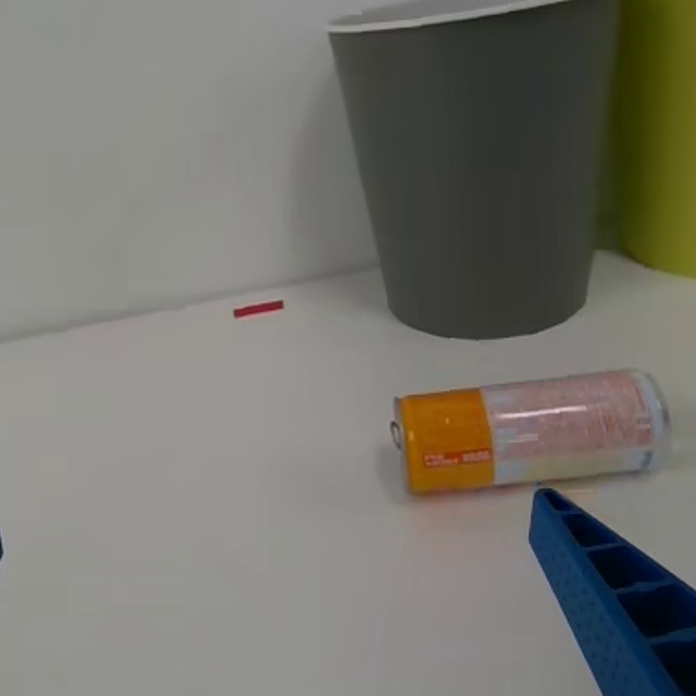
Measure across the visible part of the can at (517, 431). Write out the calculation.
Physical span ~ 13.5 cm
Edges: (394, 445), (668, 416)
Span in pixels = sqrt((668 - 394)**2 + (445 - 416)**2) = 276 px
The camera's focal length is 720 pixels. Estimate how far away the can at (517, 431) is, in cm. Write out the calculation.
Distance from the camera = focal length * physical span / span in pixels = 720 * 13.5 / 276 = 35.2 cm
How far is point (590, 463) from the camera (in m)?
0.363
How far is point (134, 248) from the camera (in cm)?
66.0
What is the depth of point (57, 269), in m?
0.661
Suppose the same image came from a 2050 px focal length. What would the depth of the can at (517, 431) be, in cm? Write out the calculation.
Distance from the camera = focal length * physical span / span in pixels = 2050 * 13.5 / 276 = 100.3 cm
